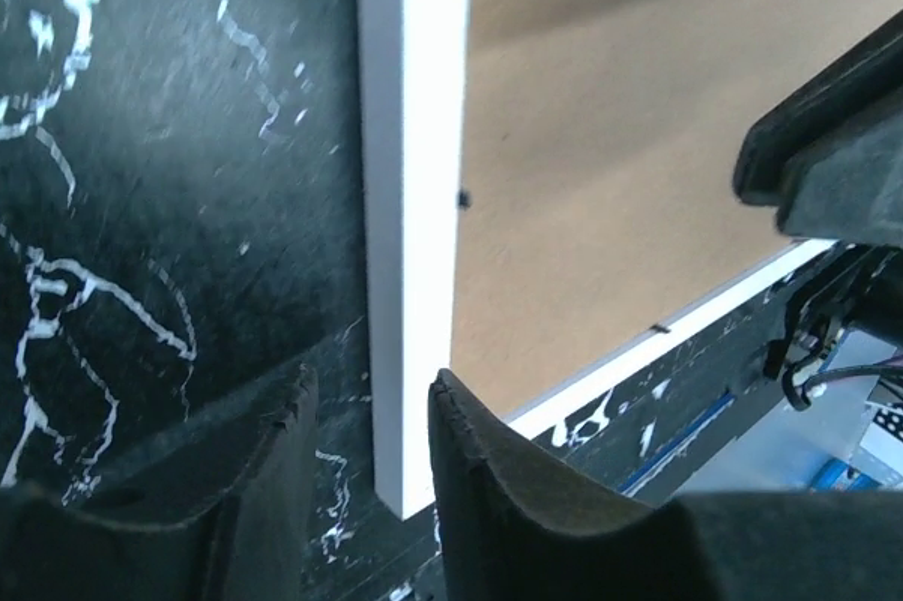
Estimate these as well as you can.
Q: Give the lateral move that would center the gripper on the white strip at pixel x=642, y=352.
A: right by 0.106 meters
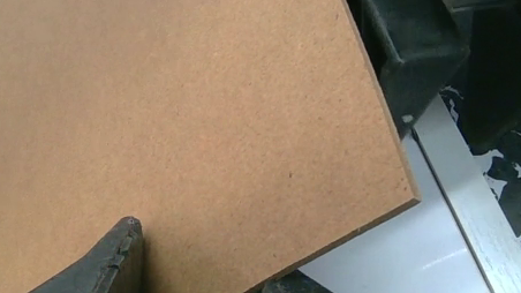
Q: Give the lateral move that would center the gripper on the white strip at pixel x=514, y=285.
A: right by 0.114 meters
